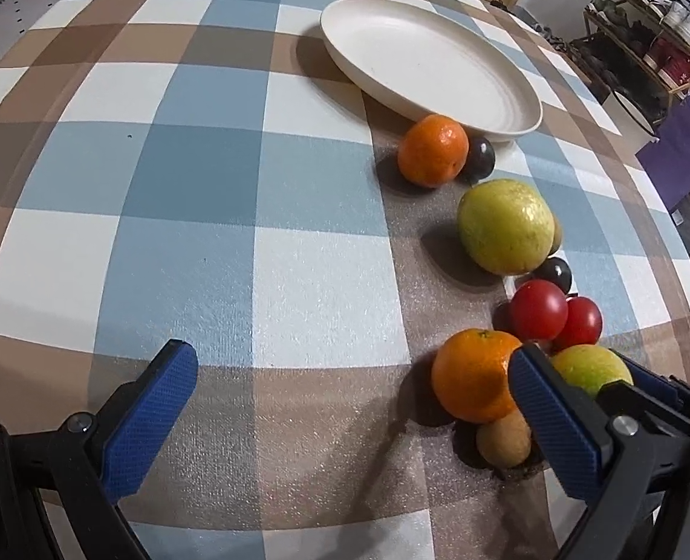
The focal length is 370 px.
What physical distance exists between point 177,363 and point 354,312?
0.273 ft

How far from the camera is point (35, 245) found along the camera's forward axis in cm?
12.8

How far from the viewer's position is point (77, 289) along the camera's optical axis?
12.9cm

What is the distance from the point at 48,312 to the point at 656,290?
414mm

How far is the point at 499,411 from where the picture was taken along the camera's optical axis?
126 mm

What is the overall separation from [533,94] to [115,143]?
1.063 feet

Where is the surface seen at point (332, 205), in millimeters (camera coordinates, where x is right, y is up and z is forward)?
(-6, 38, 185)

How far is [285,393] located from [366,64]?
23.9 cm

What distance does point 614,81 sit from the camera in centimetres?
112.6

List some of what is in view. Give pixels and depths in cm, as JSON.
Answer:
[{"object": "tablecloth", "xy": [192, 221], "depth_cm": 15.9}]

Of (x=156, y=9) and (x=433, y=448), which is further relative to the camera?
(x=156, y=9)

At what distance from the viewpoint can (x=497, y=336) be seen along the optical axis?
0.447ft

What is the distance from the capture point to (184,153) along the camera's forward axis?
17.4 cm

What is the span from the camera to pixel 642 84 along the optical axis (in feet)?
3.511

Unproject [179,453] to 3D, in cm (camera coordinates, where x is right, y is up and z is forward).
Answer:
(-6.0, -6.5, 11.7)

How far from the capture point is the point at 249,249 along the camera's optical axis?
16.1 cm

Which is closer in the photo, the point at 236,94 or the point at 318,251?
the point at 318,251

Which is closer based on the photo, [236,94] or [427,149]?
[427,149]
